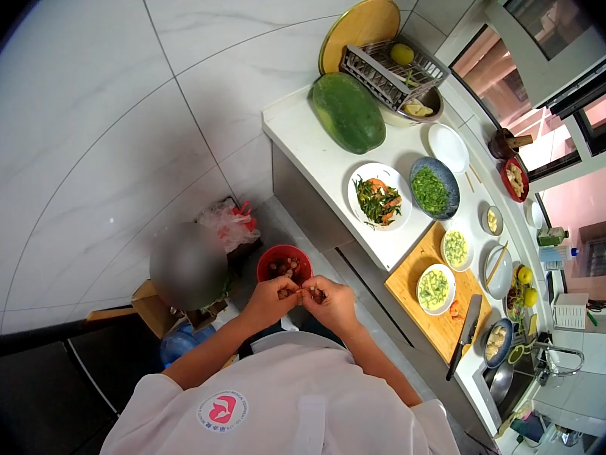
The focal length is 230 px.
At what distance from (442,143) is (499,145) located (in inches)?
10.10

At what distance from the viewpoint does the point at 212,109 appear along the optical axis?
480 mm

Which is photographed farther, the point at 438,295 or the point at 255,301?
the point at 438,295

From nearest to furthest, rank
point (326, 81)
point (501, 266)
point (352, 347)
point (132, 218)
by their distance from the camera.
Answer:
point (352, 347), point (132, 218), point (326, 81), point (501, 266)

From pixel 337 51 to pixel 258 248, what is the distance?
1.24 m

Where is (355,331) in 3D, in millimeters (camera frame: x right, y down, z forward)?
(95, 187, 384)

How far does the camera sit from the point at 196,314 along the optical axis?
3.915 ft

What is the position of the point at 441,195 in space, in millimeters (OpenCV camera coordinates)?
(440, -105, 641)

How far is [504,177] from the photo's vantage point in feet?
2.02

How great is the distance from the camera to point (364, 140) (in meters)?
0.57

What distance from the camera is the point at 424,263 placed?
0.62m

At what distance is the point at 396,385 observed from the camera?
337 millimetres

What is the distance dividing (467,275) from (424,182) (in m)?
0.35

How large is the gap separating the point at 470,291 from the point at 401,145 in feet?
1.83

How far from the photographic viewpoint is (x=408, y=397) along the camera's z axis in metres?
0.31

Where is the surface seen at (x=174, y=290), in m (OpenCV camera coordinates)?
(-0.728, 0.345, 1.132)

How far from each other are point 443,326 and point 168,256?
3.966ft

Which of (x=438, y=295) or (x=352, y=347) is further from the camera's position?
(x=438, y=295)

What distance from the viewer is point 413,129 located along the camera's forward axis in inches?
28.95

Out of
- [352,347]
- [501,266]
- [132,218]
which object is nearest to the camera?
[352,347]

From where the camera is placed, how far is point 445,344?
1.947ft

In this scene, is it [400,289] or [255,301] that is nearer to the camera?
[255,301]

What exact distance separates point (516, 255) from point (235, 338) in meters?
1.14
